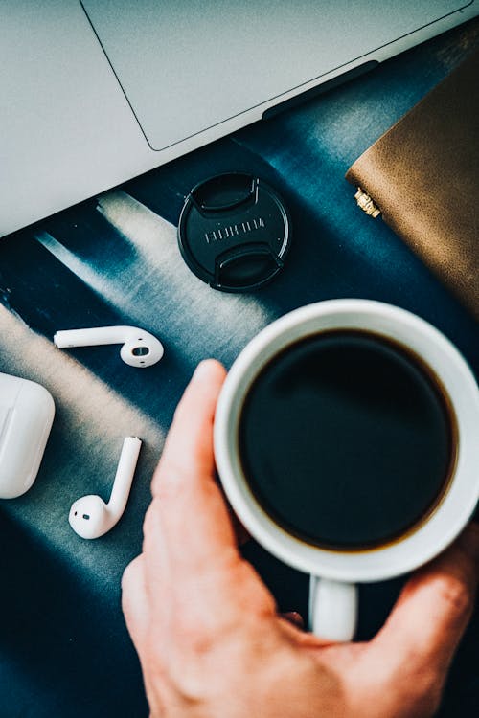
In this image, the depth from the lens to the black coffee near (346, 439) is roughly 17.4 cm.
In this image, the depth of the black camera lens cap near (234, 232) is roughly 23.8 cm.
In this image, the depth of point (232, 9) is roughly 19.9 cm.
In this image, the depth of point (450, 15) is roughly 22.6 cm.
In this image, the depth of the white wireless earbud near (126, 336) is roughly 23.4 cm.
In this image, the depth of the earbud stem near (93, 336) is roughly 23.7 cm.
